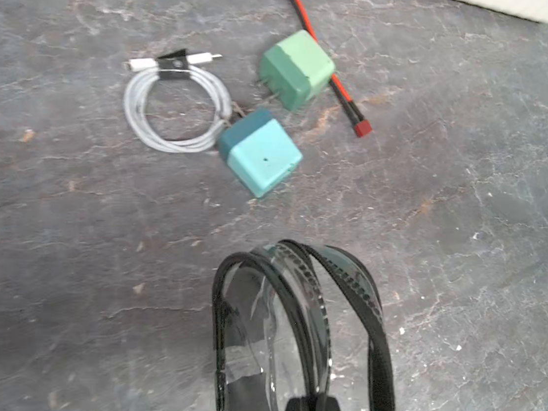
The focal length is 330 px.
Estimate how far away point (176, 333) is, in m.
0.20
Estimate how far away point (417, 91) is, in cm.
32.2
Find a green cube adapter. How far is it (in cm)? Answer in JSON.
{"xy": [298, 67], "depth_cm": 25.0}
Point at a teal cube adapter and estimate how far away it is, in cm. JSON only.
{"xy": [262, 156], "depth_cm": 22.3}
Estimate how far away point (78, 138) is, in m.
0.21
